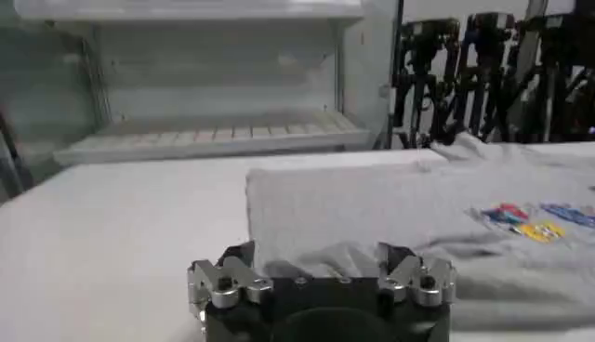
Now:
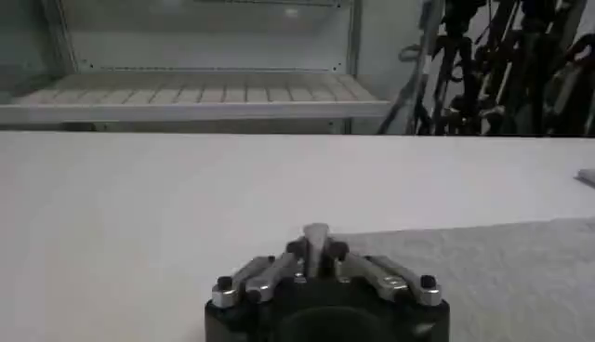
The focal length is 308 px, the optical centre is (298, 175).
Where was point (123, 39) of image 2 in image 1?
[148, 94]
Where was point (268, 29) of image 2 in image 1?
[267, 78]
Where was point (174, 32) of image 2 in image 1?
[190, 86]
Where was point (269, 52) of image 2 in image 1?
[269, 97]
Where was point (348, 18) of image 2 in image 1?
[333, 65]
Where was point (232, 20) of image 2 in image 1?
[237, 74]
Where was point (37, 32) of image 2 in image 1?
[83, 93]
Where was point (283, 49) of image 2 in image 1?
[280, 94]
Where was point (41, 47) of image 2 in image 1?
[85, 105]
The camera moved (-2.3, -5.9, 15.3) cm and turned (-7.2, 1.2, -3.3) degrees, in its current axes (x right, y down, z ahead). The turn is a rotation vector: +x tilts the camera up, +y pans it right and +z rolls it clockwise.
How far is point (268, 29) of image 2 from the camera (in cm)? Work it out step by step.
In image 1: (267, 78)
Lens distortion: small
Corrected for the turn = (267, 78) rotated by (7.2, -1.2, 3.3) degrees = (266, 31)
Disparity in x = 266 − 268 = -2 px, too small to triangulate
Estimated depth ≈ 102.6 cm
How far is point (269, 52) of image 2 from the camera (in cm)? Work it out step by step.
In image 1: (269, 97)
Lens distortion: small
Corrected for the turn = (269, 97) rotated by (7.2, -1.2, 3.3) degrees = (267, 52)
Disparity in x = 267 − 269 = -2 px, too small to triangulate
Estimated depth ≈ 106.0 cm
